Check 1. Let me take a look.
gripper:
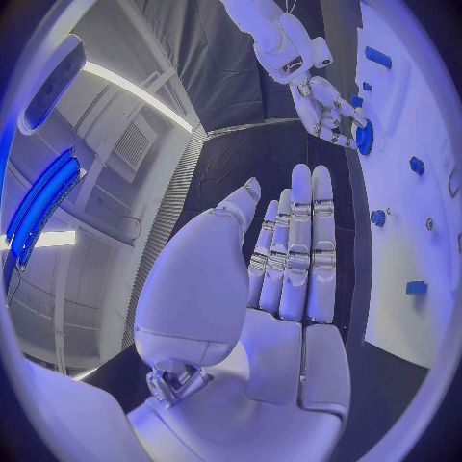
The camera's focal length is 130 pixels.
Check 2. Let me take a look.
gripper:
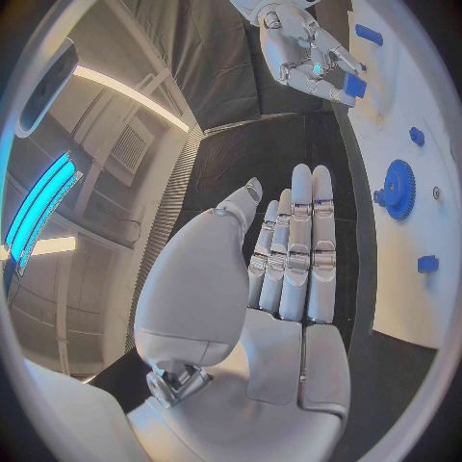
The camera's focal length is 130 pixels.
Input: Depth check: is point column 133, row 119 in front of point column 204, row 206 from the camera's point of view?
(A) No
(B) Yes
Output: (A)
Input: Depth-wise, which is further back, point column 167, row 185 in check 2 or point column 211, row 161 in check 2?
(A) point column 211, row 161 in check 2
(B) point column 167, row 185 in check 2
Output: (B)
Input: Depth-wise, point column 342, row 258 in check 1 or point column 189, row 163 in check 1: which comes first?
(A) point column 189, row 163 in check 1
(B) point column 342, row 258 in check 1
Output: (B)
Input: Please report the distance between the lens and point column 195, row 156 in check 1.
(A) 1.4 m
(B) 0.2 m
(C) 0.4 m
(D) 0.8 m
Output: (A)
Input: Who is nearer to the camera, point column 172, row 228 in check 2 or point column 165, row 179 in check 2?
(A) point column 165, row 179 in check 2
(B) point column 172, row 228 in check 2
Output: (B)
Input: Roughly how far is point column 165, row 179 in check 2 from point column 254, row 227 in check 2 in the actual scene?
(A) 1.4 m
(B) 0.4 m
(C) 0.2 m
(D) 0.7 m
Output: (A)
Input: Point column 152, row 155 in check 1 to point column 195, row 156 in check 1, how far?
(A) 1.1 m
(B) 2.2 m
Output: (A)
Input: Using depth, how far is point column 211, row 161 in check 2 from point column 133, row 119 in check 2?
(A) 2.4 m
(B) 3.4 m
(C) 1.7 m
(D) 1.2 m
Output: (C)
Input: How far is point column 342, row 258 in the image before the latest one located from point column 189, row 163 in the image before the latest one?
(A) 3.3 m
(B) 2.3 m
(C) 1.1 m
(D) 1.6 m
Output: (D)
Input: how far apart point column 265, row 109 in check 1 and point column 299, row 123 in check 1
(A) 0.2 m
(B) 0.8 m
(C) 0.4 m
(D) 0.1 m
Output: (C)
